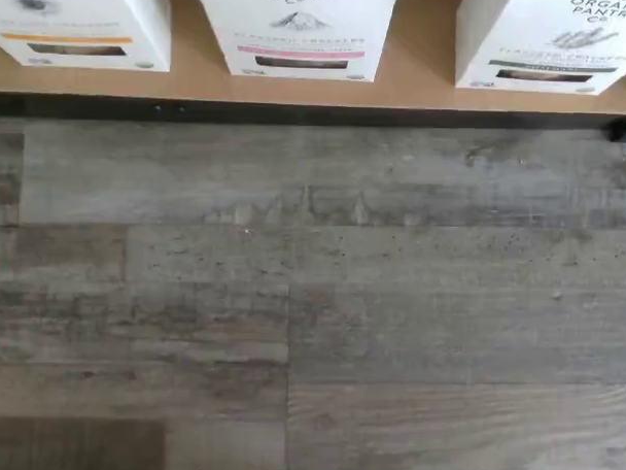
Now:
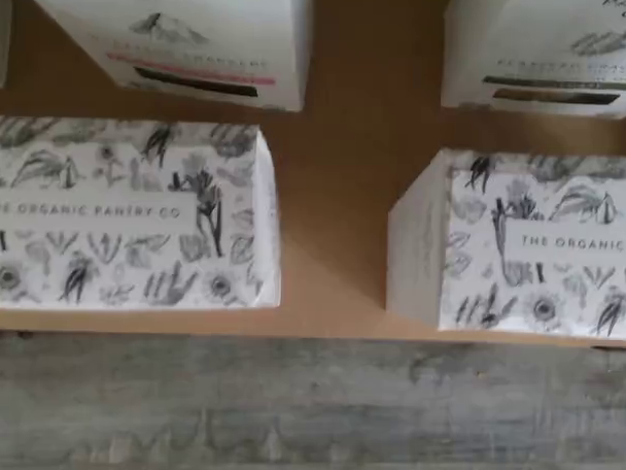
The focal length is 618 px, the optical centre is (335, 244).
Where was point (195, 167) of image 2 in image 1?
out of view
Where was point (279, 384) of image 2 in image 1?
[364, 168]
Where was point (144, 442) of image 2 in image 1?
[261, 209]
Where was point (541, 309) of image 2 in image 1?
out of view
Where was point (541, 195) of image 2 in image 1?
out of view
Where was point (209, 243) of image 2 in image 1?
out of view
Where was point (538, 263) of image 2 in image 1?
out of view
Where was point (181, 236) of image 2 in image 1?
out of view
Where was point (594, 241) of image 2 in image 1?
out of view
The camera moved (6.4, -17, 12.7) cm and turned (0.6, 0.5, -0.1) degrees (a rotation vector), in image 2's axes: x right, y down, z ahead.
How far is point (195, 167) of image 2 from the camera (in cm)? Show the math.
Same point in image 1: out of view, so can't triangulate
Depth ≈ 21.3 cm
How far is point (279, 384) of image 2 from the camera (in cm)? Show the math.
Same point in image 1: (364, 168)
Lens distortion: small
Without the rotation = (364, 168) rotated by (-0.6, -0.5, 0.1) degrees = (359, 175)
Parallax in y = 175 - 384 = -209 px
Pixels from centre = 175 - 244 = -69 px
Depth = (focal length * move down - pixels from centre * move ahead) / parallax = (618 * (-17) - (-69) * 12.7) / (-209) = (-10506 - (-876.3)) / (-209) = -9629.7 / (-209) = 46.1 cm
